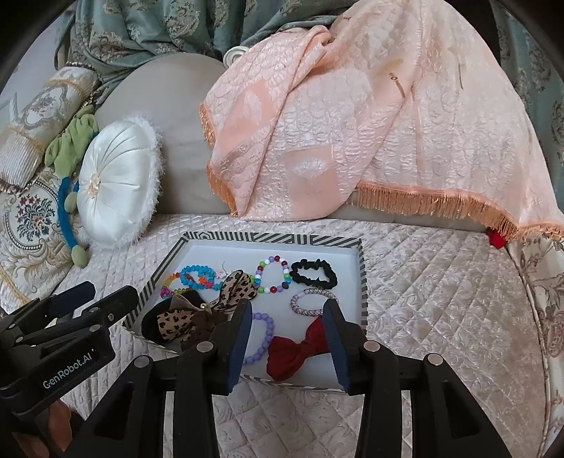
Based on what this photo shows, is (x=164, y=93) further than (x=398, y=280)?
Yes

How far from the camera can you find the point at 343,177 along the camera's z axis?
1.166ft

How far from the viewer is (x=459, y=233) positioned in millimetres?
360

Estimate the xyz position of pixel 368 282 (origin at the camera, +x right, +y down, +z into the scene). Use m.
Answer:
(0.127, 0.048, 0.307)

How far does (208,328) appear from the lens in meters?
0.236

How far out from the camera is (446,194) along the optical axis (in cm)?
30.7

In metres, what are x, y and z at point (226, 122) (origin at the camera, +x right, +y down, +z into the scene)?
(-0.118, -0.262, 0.380)

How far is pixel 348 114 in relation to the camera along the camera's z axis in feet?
1.035

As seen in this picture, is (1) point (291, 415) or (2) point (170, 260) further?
(2) point (170, 260)

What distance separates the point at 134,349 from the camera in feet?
0.832

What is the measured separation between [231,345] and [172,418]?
223 mm

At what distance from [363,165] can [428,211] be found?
16.0 centimetres

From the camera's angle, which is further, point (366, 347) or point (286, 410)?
point (286, 410)

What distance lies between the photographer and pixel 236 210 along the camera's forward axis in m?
0.509

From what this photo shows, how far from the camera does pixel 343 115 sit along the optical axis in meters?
0.319

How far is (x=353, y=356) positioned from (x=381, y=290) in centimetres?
24.9

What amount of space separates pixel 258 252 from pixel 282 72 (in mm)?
360

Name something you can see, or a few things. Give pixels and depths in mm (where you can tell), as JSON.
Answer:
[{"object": "striped-rim white tray", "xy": [363, 282], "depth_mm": 273}, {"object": "black scrunchie", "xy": [313, 276], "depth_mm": 325}, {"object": "leopard bow", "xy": [176, 322], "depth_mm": 243}, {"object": "red bow", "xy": [296, 352], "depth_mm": 221}, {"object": "purple bead bracelet", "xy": [262, 338]}, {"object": "multicolour bead bracelet", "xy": [273, 274]}]
